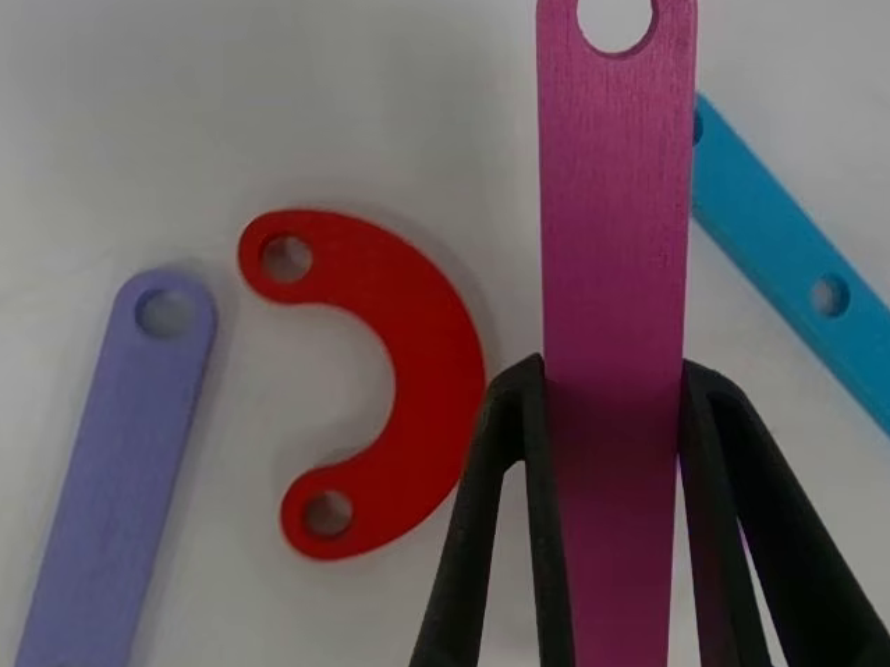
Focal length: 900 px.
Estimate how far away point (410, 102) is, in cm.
18.8
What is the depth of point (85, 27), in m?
0.173
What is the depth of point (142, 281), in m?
0.168
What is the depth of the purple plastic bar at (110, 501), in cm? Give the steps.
Actual size ≈ 1.9 cm
Opposite edges: (61, 488), (166, 517)
Size in pixels = √((166 - 61)² + (517 - 488)²) = 109 px
Distance from the camera = focal length × actual size / size in pixels = 900 × 1.9 / 109 = 15.7 cm
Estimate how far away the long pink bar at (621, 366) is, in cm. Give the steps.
Actual size ≈ 1.7 cm
Opposite edges: (546, 366), (680, 366)
Size in pixels = 680 - 546 = 134 px
Distance from the camera = focal length × actual size / size in pixels = 900 × 1.7 / 134 = 11.4 cm
